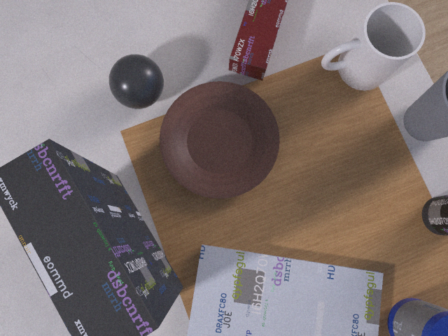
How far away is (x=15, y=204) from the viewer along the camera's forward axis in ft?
0.93

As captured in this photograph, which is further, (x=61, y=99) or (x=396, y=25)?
(x=61, y=99)

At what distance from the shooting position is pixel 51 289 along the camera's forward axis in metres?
0.28

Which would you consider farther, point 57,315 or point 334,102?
point 334,102

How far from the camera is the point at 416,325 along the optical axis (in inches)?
15.99

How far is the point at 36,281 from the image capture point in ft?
1.54

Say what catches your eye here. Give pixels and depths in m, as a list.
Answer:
- box (87,243): 0.280 m
- ball (136,81): 0.446 m

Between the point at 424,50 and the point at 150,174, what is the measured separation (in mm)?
1411

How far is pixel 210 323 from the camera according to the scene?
0.45 meters

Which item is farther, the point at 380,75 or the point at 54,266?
the point at 380,75

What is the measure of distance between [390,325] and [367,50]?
1.066ft

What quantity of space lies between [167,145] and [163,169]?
3.3 cm

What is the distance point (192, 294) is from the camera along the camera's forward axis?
0.47 meters

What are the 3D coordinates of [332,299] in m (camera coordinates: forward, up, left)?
(0.457, -0.157, -0.129)

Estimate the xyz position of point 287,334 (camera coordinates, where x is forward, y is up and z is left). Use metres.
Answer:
(0.450, -0.195, -0.074)

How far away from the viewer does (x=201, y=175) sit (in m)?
0.48

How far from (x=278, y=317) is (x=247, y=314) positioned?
36 millimetres

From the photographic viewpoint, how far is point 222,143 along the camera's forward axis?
1.629 ft
